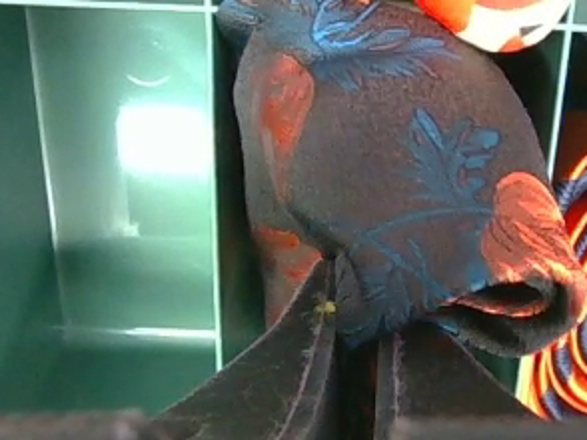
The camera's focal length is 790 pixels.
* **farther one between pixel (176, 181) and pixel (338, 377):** pixel (176, 181)
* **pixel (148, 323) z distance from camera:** 23.7 cm
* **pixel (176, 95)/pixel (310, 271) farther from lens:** pixel (176, 95)
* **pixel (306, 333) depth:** 10.8 cm
